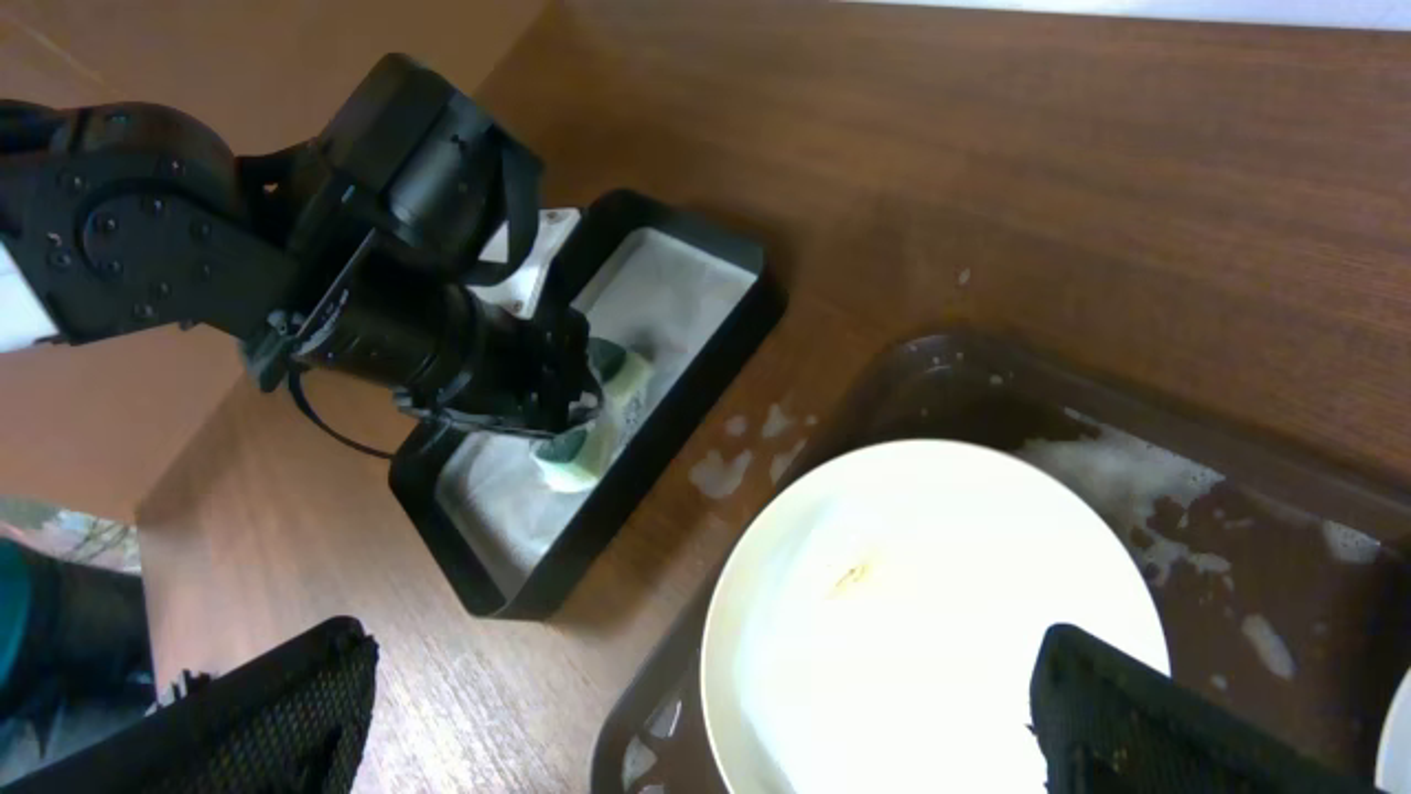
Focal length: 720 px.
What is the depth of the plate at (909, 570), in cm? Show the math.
True size: about 18.2 cm
Edge pixels: (708, 618), (1155, 614)
Size in pixels = sqrt((1155 - 708)^2 + (618 - 614)^2) = 447 px
Distance from the camera = focal length * true size / size in pixels = 720 * 18.2 / 447 = 29.3 cm
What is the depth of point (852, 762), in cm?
29.6
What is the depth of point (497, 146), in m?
0.270
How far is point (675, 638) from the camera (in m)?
0.369
